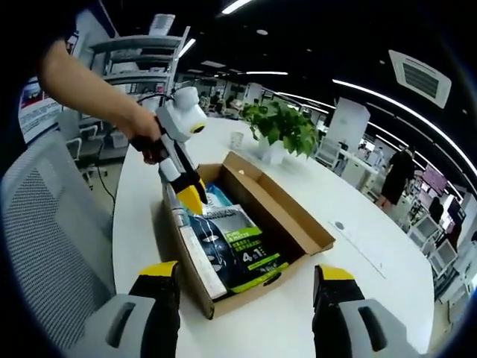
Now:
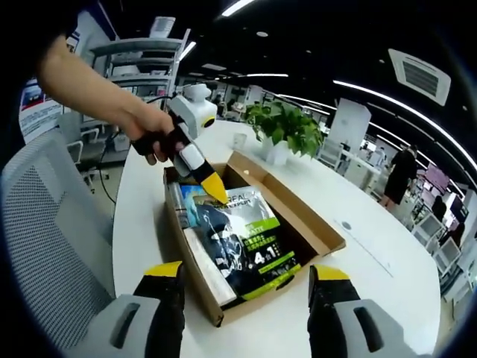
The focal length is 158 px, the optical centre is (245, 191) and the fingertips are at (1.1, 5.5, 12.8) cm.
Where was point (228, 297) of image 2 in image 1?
[219, 292]
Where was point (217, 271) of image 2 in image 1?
[210, 267]
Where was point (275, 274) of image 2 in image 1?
[263, 271]
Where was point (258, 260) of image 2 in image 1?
[246, 259]
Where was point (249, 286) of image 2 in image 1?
[238, 280]
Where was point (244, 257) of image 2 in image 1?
[232, 256]
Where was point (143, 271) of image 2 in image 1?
[139, 270]
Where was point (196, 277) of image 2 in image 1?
[190, 272]
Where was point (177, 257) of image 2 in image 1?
[174, 254]
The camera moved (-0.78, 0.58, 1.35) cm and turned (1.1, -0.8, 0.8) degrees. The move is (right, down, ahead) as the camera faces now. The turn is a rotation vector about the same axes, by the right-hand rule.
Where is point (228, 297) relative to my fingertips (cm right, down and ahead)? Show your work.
Same point in image 1: (219, 292)
Lens distortion: too large to triangulate
Estimated depth ~ 13.9 cm
Right of the camera ~ -1.8 cm
Down from the camera ~ 11.3 cm
From the fingertips = (right, down, depth) - fingertips = (-1.8, 11.3, 13.9) - (1.1, 5.5, 12.8) = (-2.9, 5.8, 1.1) cm
Between the fingers? no
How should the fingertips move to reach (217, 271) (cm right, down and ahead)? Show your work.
Same point in image 1: (210, 267)
Lens distortion: small
Corrected for the turn = (210, 267) rotated by (-1.1, 0.8, -0.8) degrees = (213, 271)
Disparity in x = 213 - 217 = -4 px, too small to triangulate
Estimated depth ~ 16.6 cm
Right of the camera ~ -3.3 cm
Down from the camera ~ 9.5 cm
From the fingertips = (right, down, depth) - fingertips = (-3.3, 9.5, 16.6) - (1.1, 5.5, 12.8) = (-4.4, 4.0, 3.8) cm
Between the fingers? no
